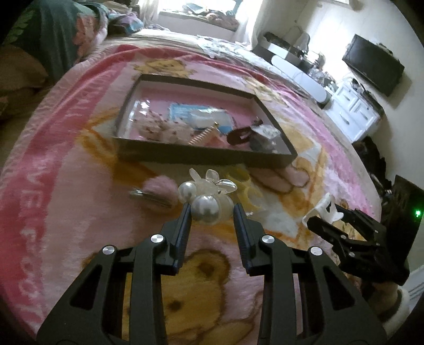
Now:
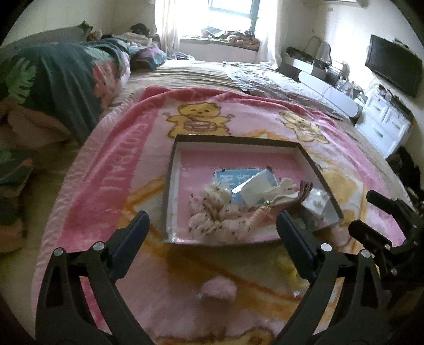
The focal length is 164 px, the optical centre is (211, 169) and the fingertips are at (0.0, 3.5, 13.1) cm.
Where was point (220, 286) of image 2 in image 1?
[160, 182]
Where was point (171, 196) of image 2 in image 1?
[127, 115]
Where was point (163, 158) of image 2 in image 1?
[125, 93]
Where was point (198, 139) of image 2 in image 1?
[160, 79]
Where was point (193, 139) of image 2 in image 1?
[155, 79]
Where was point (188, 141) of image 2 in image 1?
[150, 81]
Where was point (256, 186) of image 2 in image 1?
[208, 114]
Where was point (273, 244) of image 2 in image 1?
[218, 156]
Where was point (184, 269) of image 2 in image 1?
[129, 175]
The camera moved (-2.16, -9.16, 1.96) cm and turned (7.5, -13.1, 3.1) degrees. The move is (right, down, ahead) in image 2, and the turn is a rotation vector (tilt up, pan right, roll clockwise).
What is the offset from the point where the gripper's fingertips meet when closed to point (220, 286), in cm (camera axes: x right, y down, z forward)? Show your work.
In image 1: (160, 182)
Lens distortion: too large to triangulate
Depth by eye ≈ 14.5 cm
Right of the camera ≈ 0.9 cm
Down from the camera ≈ 12.9 cm
From the fingertips = (right, down, depth) - fingertips = (0.9, 12.9, 14.5) - (0.0, 3.5, 13.1) = (0.9, 9.4, 1.4) cm
Would the fingertips close on that exact spot? no
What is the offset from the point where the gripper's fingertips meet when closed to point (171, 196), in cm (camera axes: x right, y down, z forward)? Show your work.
In image 1: (127, 115)
Lens distortion: too large to triangulate
Depth by eye ≈ 25.4 cm
Right of the camera ≈ -6.4 cm
Down from the camera ≈ 4.4 cm
From the fingertips = (right, down, depth) - fingertips = (-6.4, 4.4, 25.4) - (0.0, 3.5, 13.1) = (-6.4, 0.9, 12.3) cm
Would the fingertips close on that exact spot? no
